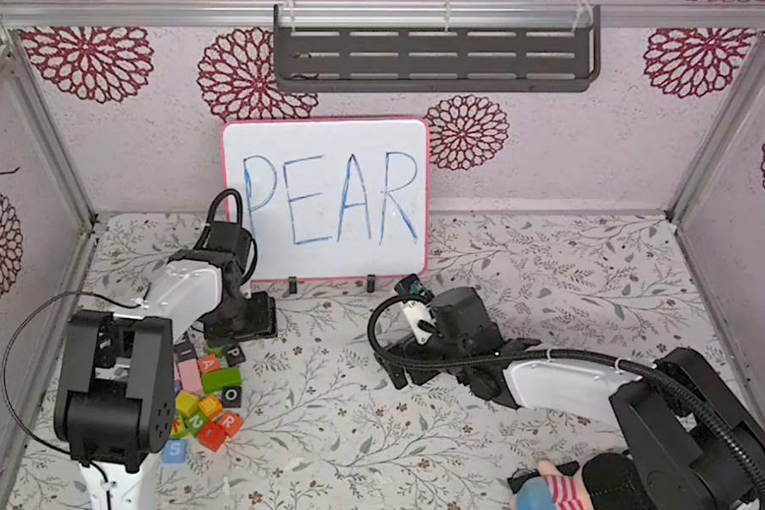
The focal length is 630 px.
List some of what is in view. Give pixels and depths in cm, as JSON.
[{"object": "pink framed whiteboard", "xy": [319, 200], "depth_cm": 107.0}, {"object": "striped plush doll", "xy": [595, 506], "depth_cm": 80.6}, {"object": "long green block", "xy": [214, 382], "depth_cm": 99.5}]
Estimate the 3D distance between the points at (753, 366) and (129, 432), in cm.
102.3
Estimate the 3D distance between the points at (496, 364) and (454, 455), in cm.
26.4
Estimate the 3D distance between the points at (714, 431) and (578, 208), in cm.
80.6
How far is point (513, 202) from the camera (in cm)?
128.1
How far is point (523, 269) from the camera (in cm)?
115.6
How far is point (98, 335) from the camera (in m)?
0.574
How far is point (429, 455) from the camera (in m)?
0.925
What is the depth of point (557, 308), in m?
1.105
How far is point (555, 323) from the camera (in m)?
1.077
